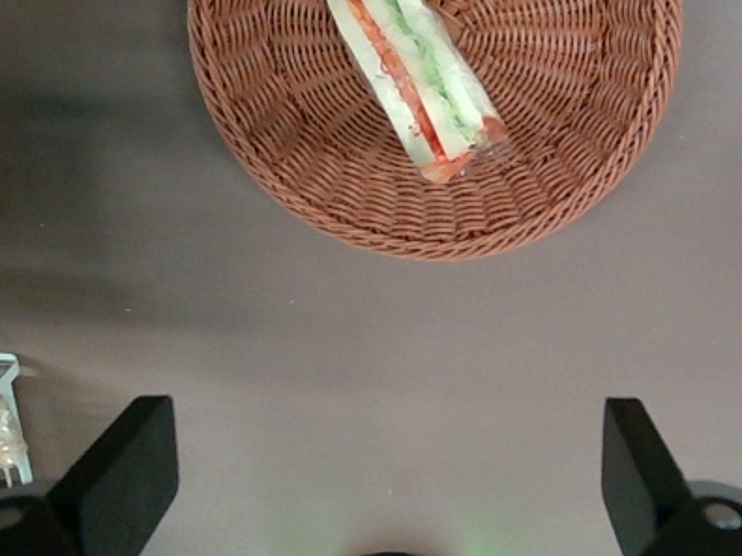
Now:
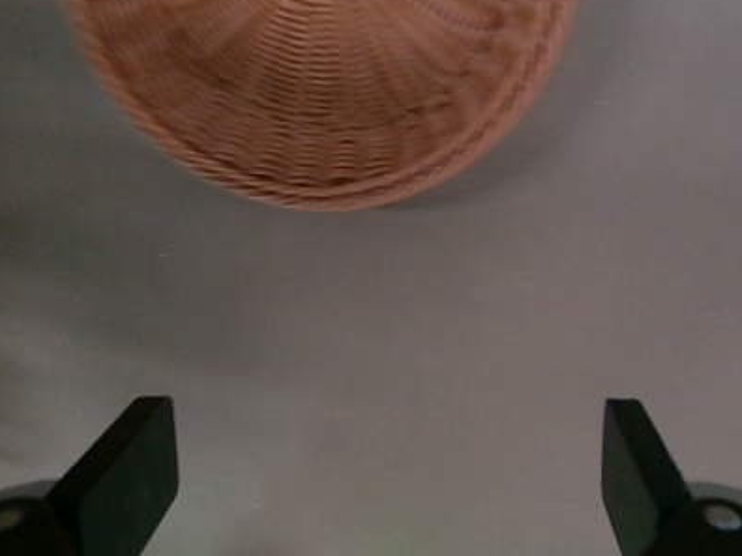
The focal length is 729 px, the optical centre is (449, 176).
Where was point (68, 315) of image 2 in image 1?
[203, 361]
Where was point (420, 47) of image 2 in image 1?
[526, 109]
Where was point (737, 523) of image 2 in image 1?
on the gripper
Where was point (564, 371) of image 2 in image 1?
[652, 352]
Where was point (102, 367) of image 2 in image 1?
[238, 401]
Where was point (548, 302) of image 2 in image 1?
[637, 300]
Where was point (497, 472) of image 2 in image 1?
[597, 438]
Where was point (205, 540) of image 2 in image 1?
[342, 527]
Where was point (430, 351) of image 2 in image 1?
[537, 350]
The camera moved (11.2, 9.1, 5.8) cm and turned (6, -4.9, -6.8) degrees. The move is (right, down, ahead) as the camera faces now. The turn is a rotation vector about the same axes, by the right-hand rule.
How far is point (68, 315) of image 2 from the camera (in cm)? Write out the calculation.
Same point in image 1: (203, 361)
Lens distortion: small
Corrected for the turn = (203, 361) rotated by (-6, 4.9, 6.8) degrees = (240, 411)
Disparity in x = 240 - 68 = 172 px
Pixels from centre = 240 - 449 = -209 px
Depth = (focal length · move right - pixels from centre · move ahead) / disparity = (729 · 11.2 - (-209) · 5.8) / 172 = (8164.8 - (-1212.2)) / 172 = 9377 / 172 = 54.5 cm
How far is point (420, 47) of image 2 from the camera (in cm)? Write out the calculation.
Same point in image 1: (526, 109)
Lens distortion: small
Corrected for the turn = (526, 109) rotated by (-6, 4.9, 6.8) degrees = (592, 198)
Disparity in x = 592 - 420 = 172 px
Pixels from centre = 592 - 449 = 143 px
Depth = (focal length · move right - pixels from centre · move ahead) / disparity = (729 · 11.2 - 143 · 5.8) / 172 = (8164.8 - 829.4) / 172 = 7335.4 / 172 = 42.6 cm
